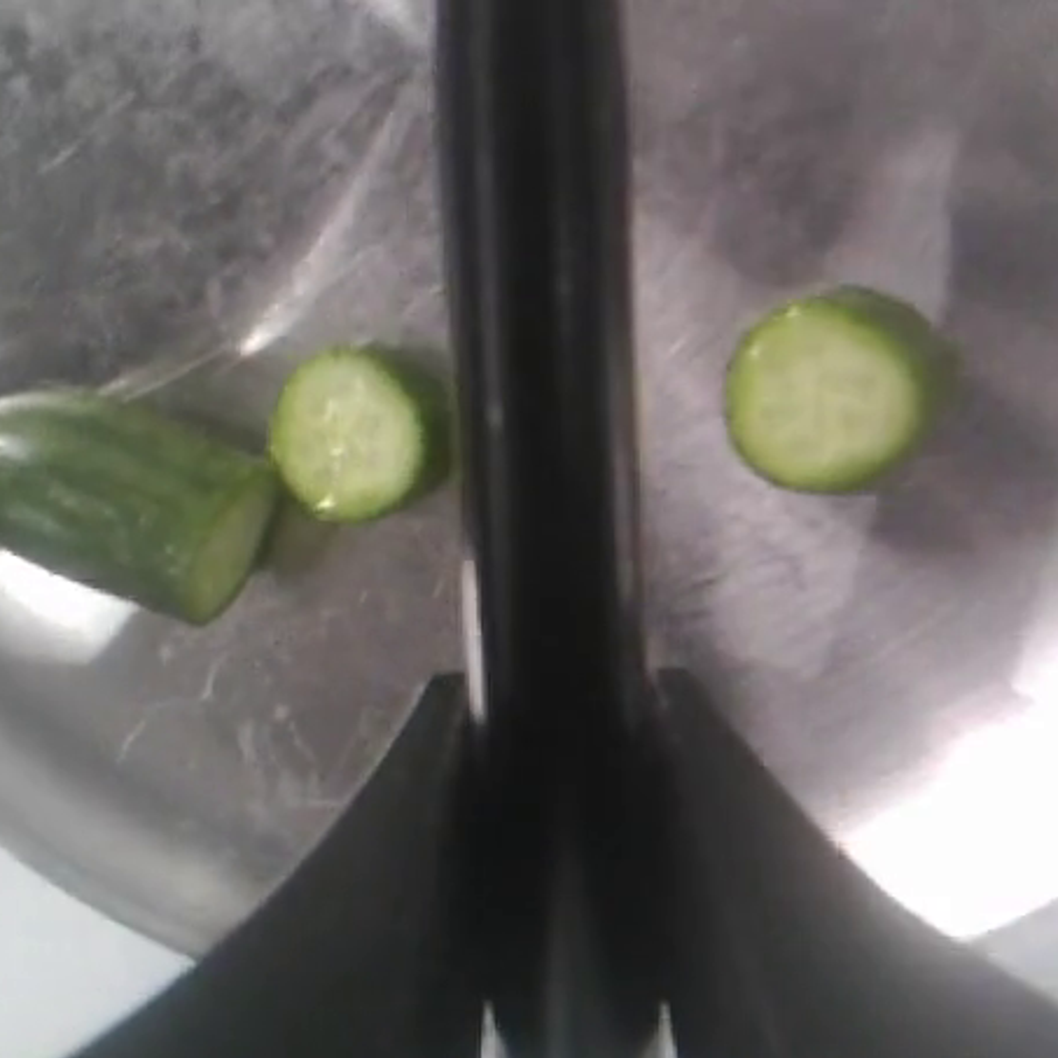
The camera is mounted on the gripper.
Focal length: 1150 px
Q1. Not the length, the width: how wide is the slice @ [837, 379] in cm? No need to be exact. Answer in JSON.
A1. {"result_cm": 2}

